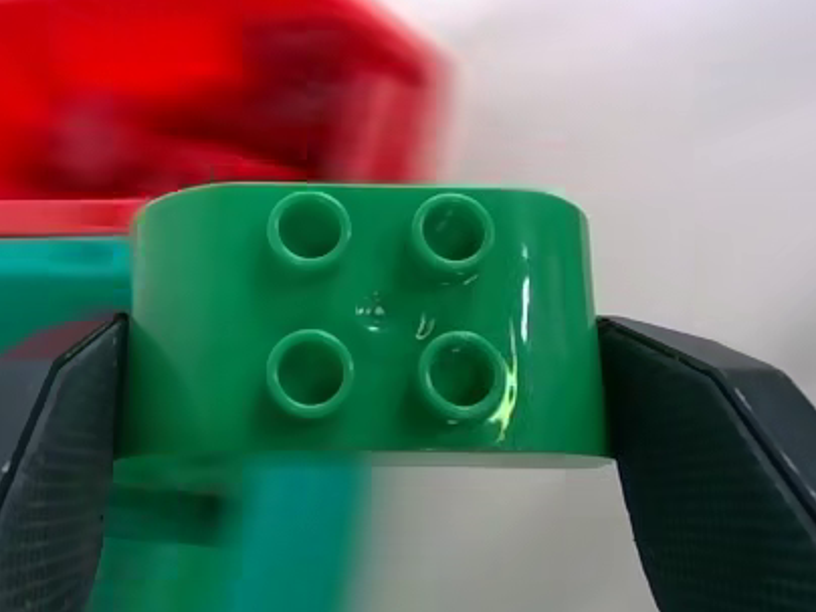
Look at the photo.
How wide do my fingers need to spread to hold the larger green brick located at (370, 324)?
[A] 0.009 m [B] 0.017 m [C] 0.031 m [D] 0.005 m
C
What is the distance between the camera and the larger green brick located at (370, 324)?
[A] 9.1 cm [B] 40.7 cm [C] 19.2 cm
A
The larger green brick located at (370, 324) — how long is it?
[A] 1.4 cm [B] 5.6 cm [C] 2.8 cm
B
